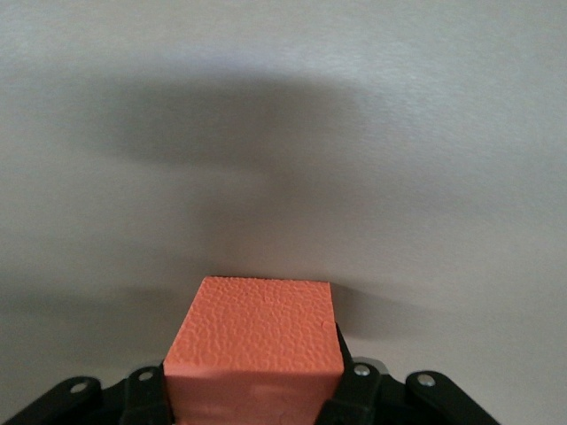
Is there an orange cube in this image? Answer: Yes
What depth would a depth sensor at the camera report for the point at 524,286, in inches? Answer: 5.9
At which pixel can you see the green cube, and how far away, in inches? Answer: Not in the image
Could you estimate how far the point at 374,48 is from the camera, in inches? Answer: 4.9
